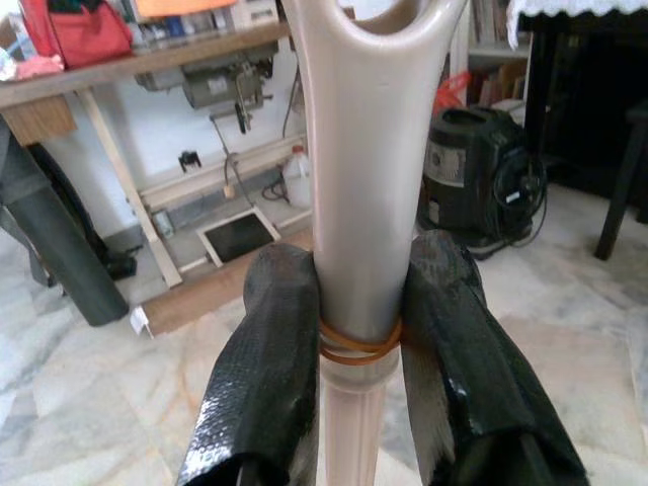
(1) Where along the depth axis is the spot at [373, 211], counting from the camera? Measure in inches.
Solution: 3.1 inches
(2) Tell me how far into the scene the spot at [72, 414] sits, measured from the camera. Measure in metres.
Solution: 1.043 metres
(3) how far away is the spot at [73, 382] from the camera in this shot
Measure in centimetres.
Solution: 112.8 centimetres
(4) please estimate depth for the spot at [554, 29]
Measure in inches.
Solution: 43.3 inches
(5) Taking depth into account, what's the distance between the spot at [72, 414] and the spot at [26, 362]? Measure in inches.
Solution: 12.0 inches
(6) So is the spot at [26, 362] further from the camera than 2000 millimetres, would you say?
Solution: no
